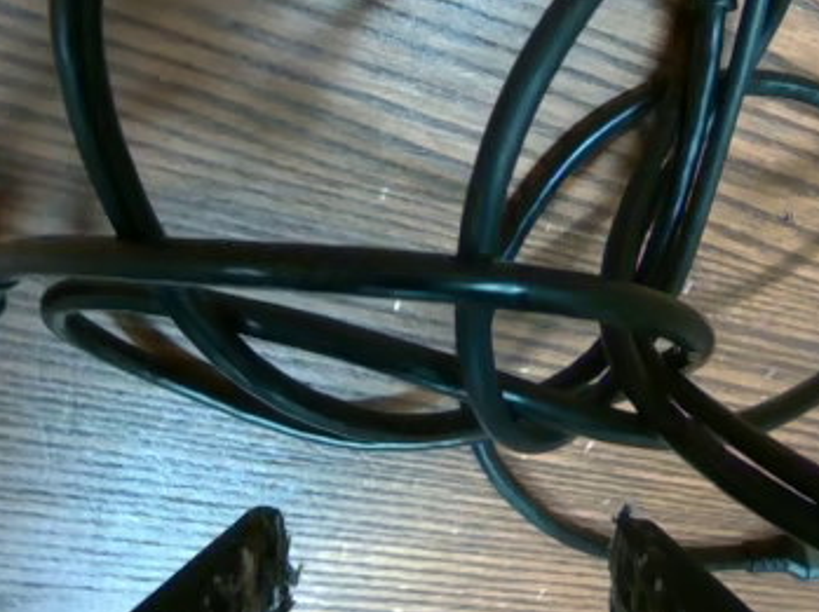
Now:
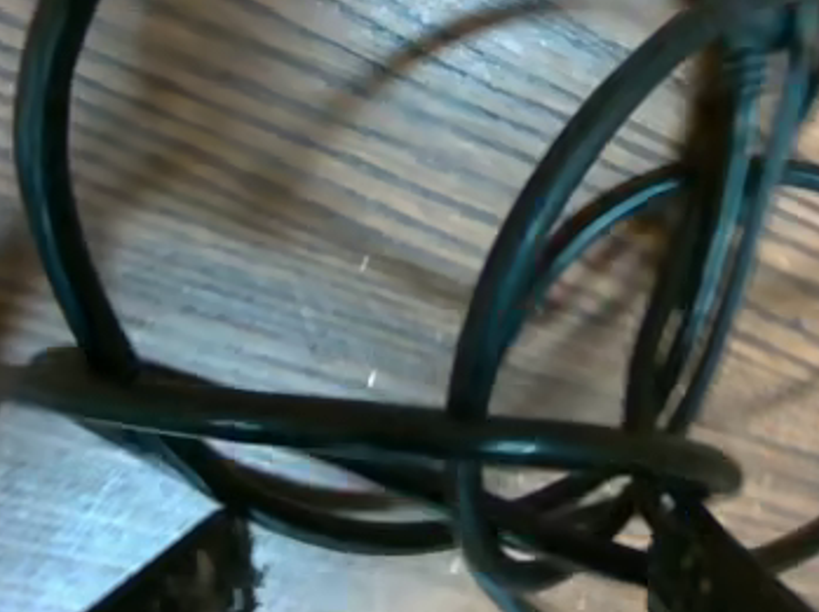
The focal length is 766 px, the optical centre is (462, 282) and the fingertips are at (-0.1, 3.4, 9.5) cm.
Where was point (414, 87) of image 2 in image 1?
[415, 23]
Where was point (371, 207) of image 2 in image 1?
[384, 140]
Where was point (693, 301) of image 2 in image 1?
[672, 188]
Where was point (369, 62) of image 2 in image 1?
[370, 1]
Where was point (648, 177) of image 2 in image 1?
[632, 94]
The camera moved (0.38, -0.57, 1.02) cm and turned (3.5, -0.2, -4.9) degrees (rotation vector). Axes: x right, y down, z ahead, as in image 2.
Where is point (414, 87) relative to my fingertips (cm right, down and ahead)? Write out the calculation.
In image 1: (415, 23)
Lens distortion: small
With the camera's turn undone = (415, 23) rotated by (-3.5, 0.2, 4.9) degrees = (438, 71)
Disparity in x = 438 − 414 = 24 px
Pixels from centre = 438 − 462 = -24 px
Depth = (focal length × move right − pixels from centre × move ahead) ÷ disparity = (766 × 0.38 − (-24) × 1.02) ÷ 24 = (291.08 − (-24.48)) ÷ 24 = 315.56 ÷ 24 = 13.1 cm
Right of the camera = (x − centre x) × depth ÷ focal length = (414 − 462) × 13.1 ÷ 766 = -0.8 cm
Down from the camera = (y − centre y) × depth ÷ focal length = (87 − 282) × 13.1 ÷ 766 = -3.3 cm
From the fingertips = (right, down, depth) − fingertips = (-0.8, -3.3, 13.1) − (-0.1, 3.4, 9.5) = (-0.7, -6.7, 3.6) cm
Between the fingers? no
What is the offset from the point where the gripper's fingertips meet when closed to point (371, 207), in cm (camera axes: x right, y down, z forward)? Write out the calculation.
In image 1: (384, 140)
Lens distortion: small
With the camera's turn undone = (384, 140) rotated by (-3.5, 0.2, 4.9) degrees = (398, 182)
Disparity in x = 398 − 371 = 27 px
Pixels from centre = 398 − 462 = -64 px
Depth = (focal length × move right − pixels from centre × move ahead) ÷ disparity = (766 × 0.38 − (-64) × 1.02) ÷ 27 = (291.08 − (-65.28)) ÷ 27 = 356.36 ÷ 27 = 13.2 cm
Right of the camera = (x − centre x) × depth ÷ focal length = (371 − 462) × 13.2 ÷ 766 = -1.6 cm
Down from the camera = (y − centre y) × depth ÷ focal length = (207 − 282) × 13.2 ÷ 766 = -1.3 cm
From the fingertips = (right, down, depth) − fingertips = (-1.6, -1.3, 13.2) − (-0.1, 3.4, 9.5) = (-1.5, -4.7, 3.7) cm
Between the fingers? no
